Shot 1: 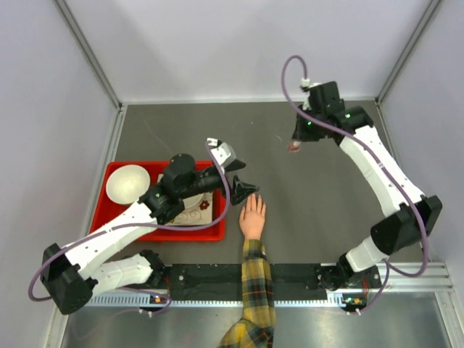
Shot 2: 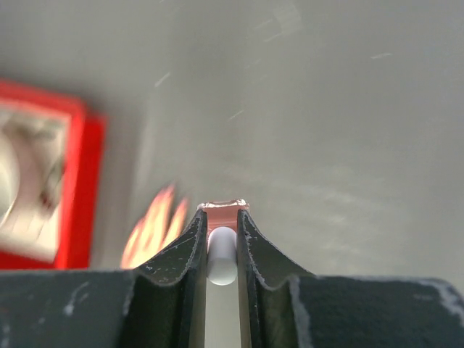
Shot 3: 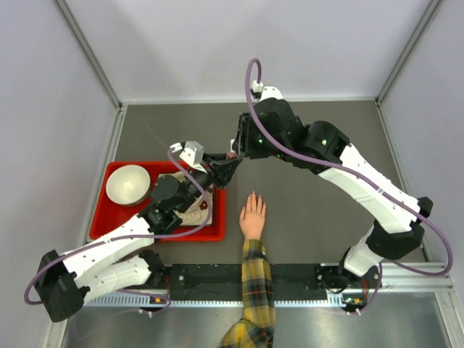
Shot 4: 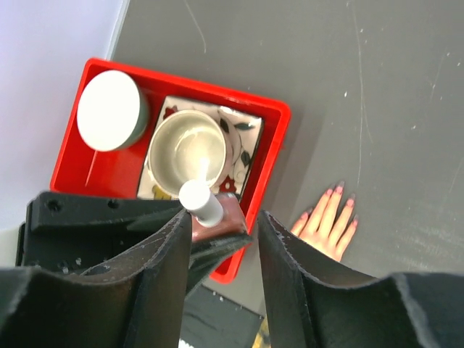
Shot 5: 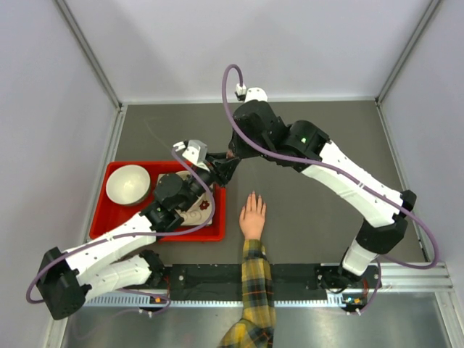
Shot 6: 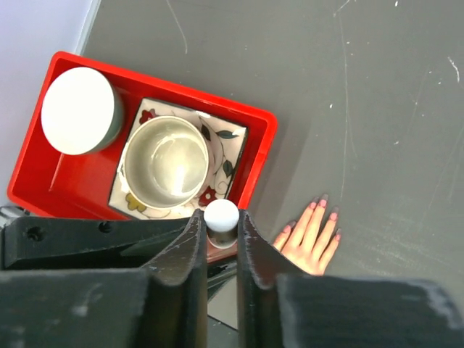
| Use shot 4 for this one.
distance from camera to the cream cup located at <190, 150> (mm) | 522 |
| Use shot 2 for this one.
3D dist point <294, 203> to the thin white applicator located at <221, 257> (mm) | 258 |
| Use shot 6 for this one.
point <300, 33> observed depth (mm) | 480 |
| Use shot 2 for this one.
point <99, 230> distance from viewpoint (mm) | 441 |
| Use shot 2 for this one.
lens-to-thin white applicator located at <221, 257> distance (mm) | 138 |
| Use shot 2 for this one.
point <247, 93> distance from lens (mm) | 370 |
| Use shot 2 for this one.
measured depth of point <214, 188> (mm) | 397 |
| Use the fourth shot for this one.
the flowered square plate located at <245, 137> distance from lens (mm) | 488 |
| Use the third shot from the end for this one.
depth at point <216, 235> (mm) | 169 |
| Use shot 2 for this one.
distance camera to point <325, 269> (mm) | 385 |
